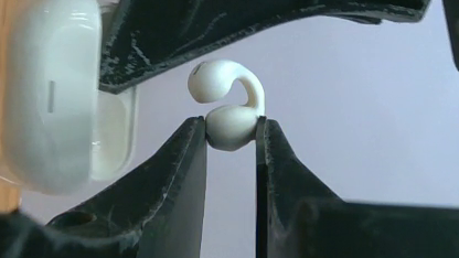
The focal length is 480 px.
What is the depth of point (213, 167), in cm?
12.0
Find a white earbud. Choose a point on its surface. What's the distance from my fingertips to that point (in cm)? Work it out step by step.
Where the fingertips would meet: at (223, 134), depth ≈ 14.9 cm
White earbud: at (232, 118), depth ≈ 13.6 cm
Ahead = object depth − fingertip depth = 13.6 − 14.9 = -1.3 cm
Right of the fingertips ≈ 0.3 cm
Down from the fingertips ≈ -0.6 cm
Total distance = √(ahead² + right² + down²) = √((-1.3)² + 0.3² + (-0.6)²) = 1.5 cm
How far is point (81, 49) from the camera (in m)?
0.148
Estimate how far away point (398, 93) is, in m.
0.666
